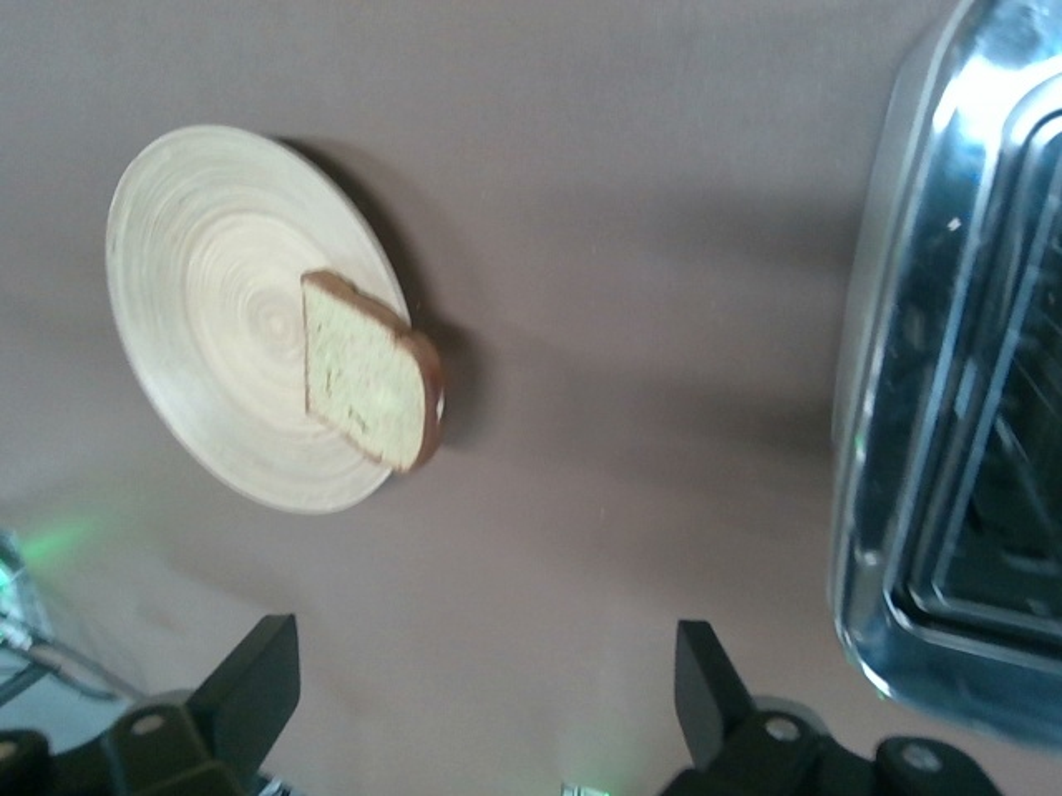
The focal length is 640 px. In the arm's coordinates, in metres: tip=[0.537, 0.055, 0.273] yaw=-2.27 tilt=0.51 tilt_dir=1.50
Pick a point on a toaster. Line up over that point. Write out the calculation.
Toaster: pixel (963, 415)
Where the gripper would land: (694, 336)
Error right in the image ≈ 0.107 m
Error up in the image ≈ 0.042 m (as if seen from straight overhead; perspective puts the point's pixel below the landing spot)
Image right, in the arm's axes = (cos(yaw), sin(yaw)) = (cos(-2.27), sin(-2.27)) = (-0.644, -0.765)
Image up, in the arm's axes = (-sin(yaw), cos(yaw)) = (0.765, -0.644)
Move = error right * image right + error up * image up = 0.107 * (-0.644, -0.765) + 0.042 * (0.765, -0.644) = (-0.037, -0.109) m
Target = tip + move = (0.537, 0.055) + (-0.037, -0.109) = (0.500, -0.054) m
Distance to move = sqrt((-0.037)^2 + (-0.109)^2) = 0.115 m
Lined up already (within 0.02 m)? 0.115 >= 0.02, so no
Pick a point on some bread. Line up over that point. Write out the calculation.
Bread: pixel (370, 377)
Where the gripper would land: (694, 336)
Error right in the image ≈ -0.204 m
Error up in the image ≈ -0.037 m
Image right, in the arm's axes = (cos(yaw), sin(yaw)) = (cos(-2.27), sin(-2.27)) = (-0.644, -0.765)
Image up, in the arm's axes = (-sin(yaw), cos(yaw)) = (0.765, -0.644)
Move = error right * image right + error up * image up = -0.204 * (-0.644, -0.765) + (-0.037) * (0.765, -0.644) = (0.103, 0.180) m
Target = tip + move = (0.537, 0.055) + (0.103, 0.180) = (0.640, 0.235) m
Distance to move = sqrt(0.103^2 + 0.180^2) = 0.207 m
Lined up already (within 0.02 m)? 0.207 >= 0.02, so no
